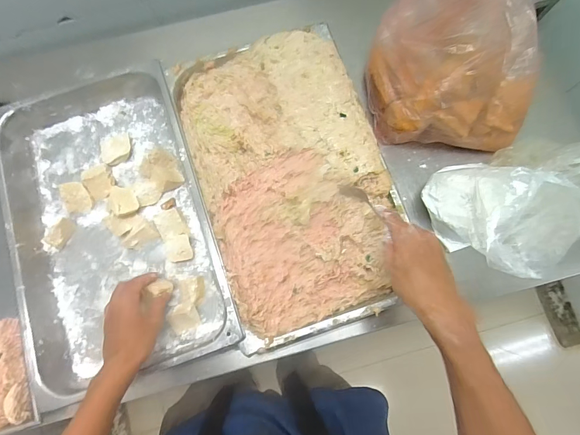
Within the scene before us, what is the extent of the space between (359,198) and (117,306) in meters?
0.410

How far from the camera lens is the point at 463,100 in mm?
581

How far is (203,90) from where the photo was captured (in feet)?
2.042

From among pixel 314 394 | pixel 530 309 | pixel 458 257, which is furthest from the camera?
pixel 530 309

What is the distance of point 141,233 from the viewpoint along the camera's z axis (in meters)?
0.606

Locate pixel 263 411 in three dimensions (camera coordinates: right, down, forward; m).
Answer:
(-0.036, 0.267, 0.472)

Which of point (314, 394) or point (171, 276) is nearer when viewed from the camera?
point (314, 394)

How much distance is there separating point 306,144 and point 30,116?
0.531 m

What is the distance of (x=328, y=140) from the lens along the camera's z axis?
58.2 centimetres

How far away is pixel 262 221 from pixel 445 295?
31.4cm

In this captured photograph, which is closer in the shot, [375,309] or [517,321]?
[375,309]

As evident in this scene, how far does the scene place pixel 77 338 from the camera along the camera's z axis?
0.587 m

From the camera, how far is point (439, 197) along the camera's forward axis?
57.4 centimetres

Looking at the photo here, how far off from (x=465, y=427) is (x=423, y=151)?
1.615 ft

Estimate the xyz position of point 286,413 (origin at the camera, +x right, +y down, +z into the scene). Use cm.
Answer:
(-0.4, 26.5, 46.5)

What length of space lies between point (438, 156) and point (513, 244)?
242mm

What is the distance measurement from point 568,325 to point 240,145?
1654 millimetres

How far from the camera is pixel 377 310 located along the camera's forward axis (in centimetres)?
53.9

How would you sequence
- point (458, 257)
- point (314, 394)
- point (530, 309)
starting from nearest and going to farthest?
point (314, 394), point (458, 257), point (530, 309)

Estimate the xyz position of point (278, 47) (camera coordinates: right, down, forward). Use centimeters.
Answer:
(-2.1, -31.3, 63.3)

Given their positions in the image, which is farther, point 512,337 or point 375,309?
point 512,337

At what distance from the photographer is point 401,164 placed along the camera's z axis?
0.667 m

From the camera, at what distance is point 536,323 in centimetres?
154.9
